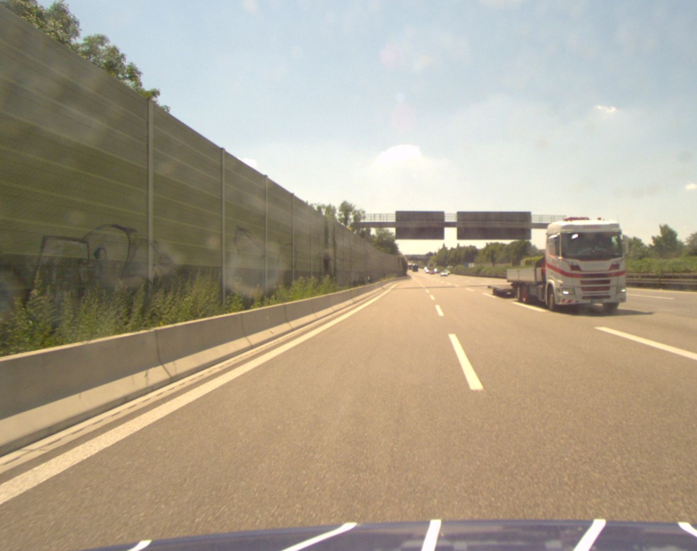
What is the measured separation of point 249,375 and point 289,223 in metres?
14.3

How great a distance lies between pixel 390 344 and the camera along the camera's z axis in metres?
11.7

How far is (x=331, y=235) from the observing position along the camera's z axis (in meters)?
33.1

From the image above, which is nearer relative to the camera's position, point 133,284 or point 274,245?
point 133,284

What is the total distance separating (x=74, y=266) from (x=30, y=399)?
13.6 feet

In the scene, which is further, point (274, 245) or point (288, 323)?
point (274, 245)

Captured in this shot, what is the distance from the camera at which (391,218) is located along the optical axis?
58345 mm

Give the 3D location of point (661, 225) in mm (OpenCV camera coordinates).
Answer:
(49344, -7903, 68417)

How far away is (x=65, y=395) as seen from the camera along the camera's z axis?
6.17 metres

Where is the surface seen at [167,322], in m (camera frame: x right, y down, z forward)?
(-3.32, 0.91, 10.15)

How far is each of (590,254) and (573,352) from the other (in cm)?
1107

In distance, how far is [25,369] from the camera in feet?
18.9

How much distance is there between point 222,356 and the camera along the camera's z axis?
9766 mm

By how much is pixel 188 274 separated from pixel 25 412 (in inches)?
309

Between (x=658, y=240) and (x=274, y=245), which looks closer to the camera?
(x=274, y=245)

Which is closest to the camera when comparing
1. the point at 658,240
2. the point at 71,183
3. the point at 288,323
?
the point at 71,183

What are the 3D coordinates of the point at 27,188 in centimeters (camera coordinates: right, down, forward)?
(-471, -132, 842)

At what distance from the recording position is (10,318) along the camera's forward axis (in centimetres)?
807

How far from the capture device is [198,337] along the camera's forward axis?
9360 mm

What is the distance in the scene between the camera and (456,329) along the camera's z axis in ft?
46.1

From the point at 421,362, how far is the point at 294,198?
620 inches

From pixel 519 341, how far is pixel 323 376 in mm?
5164

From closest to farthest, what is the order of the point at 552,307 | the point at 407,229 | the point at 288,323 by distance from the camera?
the point at 288,323 < the point at 552,307 < the point at 407,229
